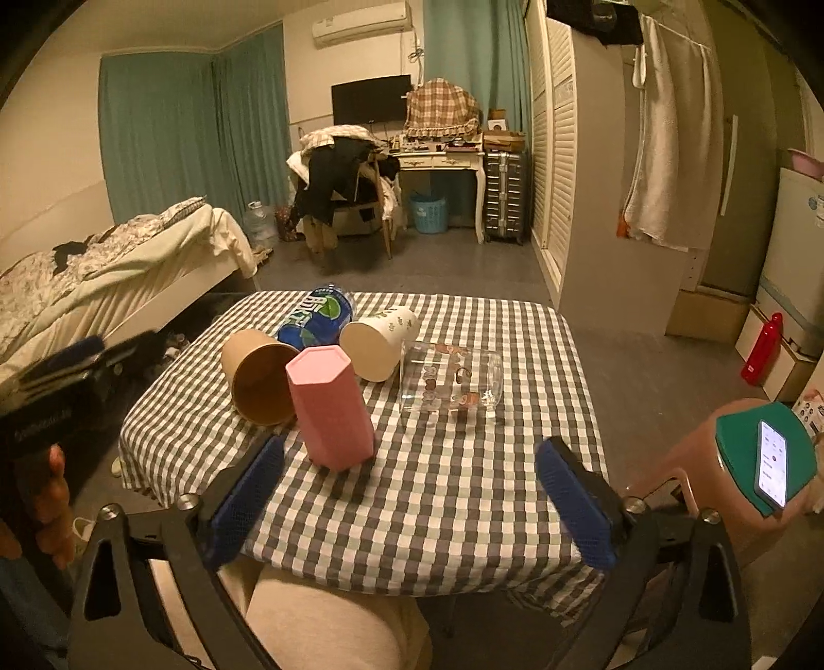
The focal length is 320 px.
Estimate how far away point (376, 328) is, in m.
0.322
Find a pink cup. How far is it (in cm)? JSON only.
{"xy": [329, 412], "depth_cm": 22.9}
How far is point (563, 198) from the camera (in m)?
1.394
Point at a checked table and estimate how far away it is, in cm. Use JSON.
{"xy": [463, 489], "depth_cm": 23.8}
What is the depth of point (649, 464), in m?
0.720
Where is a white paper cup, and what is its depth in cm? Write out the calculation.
Pixel: (378, 342)
Edge pixels: (371, 316), (396, 366)
Span in pixels = √((396 - 371)² + (366 - 316)²) = 56 px
Physical span ≈ 6.0 cm
Distance = focal length × physical span / span in pixels = 320 × 6.0 / 56 = 34.3 cm
